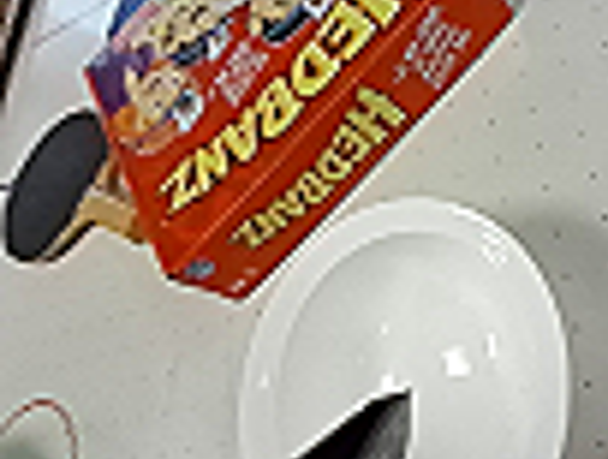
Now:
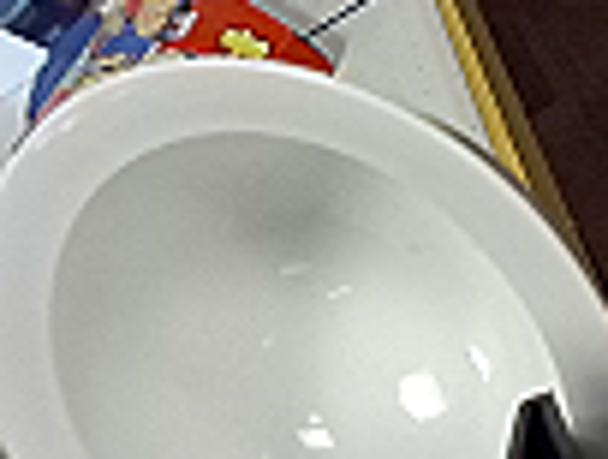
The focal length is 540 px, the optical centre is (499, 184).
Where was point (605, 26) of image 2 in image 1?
out of view
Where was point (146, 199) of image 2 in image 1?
out of view
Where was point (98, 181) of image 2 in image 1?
out of view
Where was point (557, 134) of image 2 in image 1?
out of view
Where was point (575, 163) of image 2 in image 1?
out of view
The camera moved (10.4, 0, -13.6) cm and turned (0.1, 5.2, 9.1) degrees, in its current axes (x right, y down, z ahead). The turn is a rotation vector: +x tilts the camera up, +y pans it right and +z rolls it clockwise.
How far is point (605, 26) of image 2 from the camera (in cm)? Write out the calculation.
Same point in image 1: out of view, so can't triangulate
Depth ≈ 122.7 cm
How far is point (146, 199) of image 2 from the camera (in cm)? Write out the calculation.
Same point in image 1: out of view, so can't triangulate
Depth ≈ 14.0 cm
